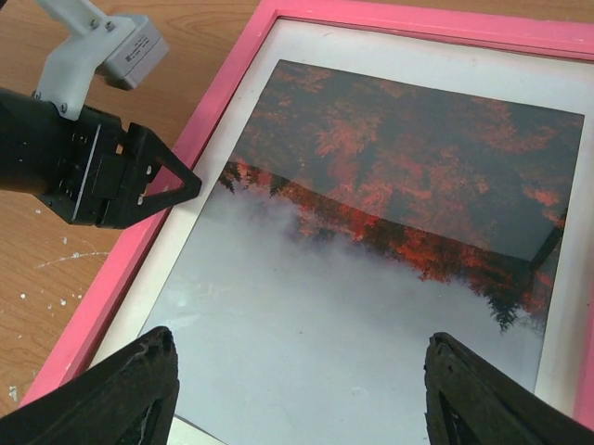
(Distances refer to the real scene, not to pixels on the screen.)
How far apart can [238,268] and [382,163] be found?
0.138 m

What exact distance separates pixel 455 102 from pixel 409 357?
203 mm

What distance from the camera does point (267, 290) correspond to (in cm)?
26.5

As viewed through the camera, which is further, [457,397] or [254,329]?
[254,329]

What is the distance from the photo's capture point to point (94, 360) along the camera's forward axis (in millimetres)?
272

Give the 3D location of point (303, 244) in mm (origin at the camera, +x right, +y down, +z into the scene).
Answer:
(5, 18, 274)

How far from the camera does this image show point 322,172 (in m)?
0.292

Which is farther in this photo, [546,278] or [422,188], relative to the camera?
[422,188]

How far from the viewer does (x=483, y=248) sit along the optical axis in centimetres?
24.7

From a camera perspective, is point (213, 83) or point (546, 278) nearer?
point (546, 278)

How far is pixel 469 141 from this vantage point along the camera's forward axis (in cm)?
27.9

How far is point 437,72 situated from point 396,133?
0.070 metres

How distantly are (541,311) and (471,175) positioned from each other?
0.102 metres

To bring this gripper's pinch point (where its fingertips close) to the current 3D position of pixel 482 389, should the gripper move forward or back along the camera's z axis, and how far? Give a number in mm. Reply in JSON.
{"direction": "back", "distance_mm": 32}

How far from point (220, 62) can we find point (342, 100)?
5.45 inches

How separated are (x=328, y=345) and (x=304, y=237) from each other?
3.11 inches

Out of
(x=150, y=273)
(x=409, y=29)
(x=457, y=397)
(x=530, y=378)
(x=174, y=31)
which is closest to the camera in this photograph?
(x=457, y=397)

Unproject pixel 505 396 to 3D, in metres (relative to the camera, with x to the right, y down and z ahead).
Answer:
(0.035, 0.030, 0.061)

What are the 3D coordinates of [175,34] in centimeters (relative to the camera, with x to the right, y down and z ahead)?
(-13.2, -20.4, 39.5)

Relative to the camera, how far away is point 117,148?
0.227 m

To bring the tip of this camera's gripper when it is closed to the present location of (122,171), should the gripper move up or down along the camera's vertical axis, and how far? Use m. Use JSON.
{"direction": "up", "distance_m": 0.063}

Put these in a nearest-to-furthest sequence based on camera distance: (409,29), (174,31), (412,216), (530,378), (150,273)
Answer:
(530,378)
(412,216)
(150,273)
(409,29)
(174,31)

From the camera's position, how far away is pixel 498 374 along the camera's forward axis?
0.228 ft

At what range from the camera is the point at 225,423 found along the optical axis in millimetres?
238

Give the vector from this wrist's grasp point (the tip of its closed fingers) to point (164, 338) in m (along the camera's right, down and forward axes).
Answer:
(-0.034, -0.003, -0.006)

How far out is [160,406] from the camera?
0.087 meters

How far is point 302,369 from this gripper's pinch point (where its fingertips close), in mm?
160
